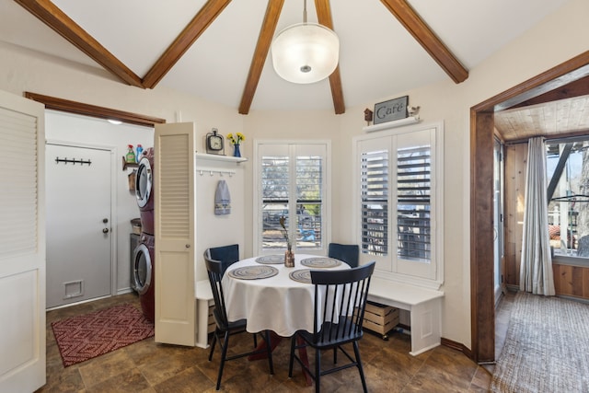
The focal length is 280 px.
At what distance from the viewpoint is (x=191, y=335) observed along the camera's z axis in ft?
8.38

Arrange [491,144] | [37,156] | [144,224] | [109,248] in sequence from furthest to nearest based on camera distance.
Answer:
[109,248] > [144,224] > [491,144] > [37,156]

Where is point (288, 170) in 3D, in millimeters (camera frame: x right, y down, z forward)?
(-74, -320, 3455)

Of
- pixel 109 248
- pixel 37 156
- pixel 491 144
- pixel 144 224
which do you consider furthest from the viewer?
pixel 109 248

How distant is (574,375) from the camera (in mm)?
2201

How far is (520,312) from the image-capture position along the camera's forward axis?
3.44m

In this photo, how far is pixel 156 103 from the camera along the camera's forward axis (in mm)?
2824

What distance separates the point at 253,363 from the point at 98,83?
277 centimetres

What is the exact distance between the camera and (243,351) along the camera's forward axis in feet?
8.31

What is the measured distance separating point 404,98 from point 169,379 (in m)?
3.31

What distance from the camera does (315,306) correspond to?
68.6 inches

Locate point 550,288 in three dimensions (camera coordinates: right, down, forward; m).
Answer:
(3.65, 1.31, 3.97)

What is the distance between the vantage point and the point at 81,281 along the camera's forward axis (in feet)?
12.2

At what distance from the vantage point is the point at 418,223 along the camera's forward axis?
9.36ft

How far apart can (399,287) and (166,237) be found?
235 cm

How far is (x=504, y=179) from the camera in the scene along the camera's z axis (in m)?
4.39

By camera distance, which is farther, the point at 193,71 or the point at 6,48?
the point at 193,71

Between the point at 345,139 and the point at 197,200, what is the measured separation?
1.89 meters

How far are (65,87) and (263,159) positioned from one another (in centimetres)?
195

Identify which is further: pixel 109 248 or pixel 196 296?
pixel 109 248

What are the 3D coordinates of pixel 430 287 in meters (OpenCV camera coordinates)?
(1.34, 0.90, 2.74)

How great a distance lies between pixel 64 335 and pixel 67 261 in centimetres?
119

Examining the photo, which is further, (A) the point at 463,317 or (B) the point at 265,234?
(B) the point at 265,234
